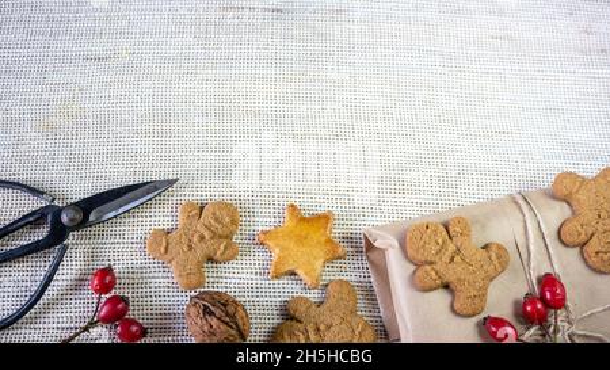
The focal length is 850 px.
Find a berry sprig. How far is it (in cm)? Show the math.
Position in the image: (110, 311)
Opposite edges: (94, 273), (125, 342)
Apparent size = √((125 − 94)² + (342 − 273)²) = 76 px
Actual size ≈ 4.2 cm
Depth = focal length × actual size ÷ apparent size = 850 × 4.2 ÷ 76 = 47.0 cm
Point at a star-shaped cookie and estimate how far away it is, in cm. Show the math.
Position in the image: (301, 245)
Opposite edges: (273, 254), (331, 236)
Apparent size = √((331 − 273)² + (254 − 236)²) = 61 px
Actual size ≈ 3.5 cm
Depth = focal length × actual size ÷ apparent size = 850 × 3.5 ÷ 61 = 48.8 cm
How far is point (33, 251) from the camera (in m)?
0.474
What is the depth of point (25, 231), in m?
0.493
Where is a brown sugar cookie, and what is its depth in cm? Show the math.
Position in the image: (454, 262)
Opposite edges: (410, 228), (488, 286)
Apparent size = √((488 − 410)² + (286 − 228)²) = 97 px
Actual size ≈ 5.4 cm
Depth = focal length × actual size ÷ apparent size = 850 × 5.4 ÷ 97 = 47.3 cm
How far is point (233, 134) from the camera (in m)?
0.525
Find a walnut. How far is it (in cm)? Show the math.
Position in the image: (217, 319)
Opposite edges: (186, 308), (248, 328)
Apparent size = √((248 − 186)² + (328 − 308)²) = 65 px
Actual size ≈ 3.5 cm
Depth = focal length × actual size ÷ apparent size = 850 × 3.5 ÷ 65 = 45.8 cm
